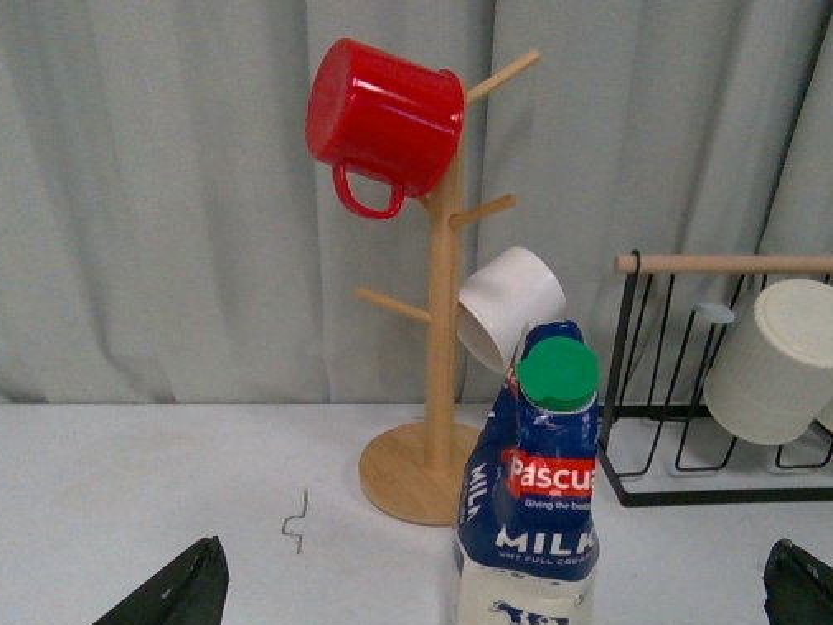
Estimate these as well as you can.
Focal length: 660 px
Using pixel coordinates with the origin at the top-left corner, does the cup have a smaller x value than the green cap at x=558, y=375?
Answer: Yes
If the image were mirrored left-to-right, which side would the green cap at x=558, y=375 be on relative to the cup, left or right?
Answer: Left
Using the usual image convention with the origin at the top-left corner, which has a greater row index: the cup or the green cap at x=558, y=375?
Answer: The green cap
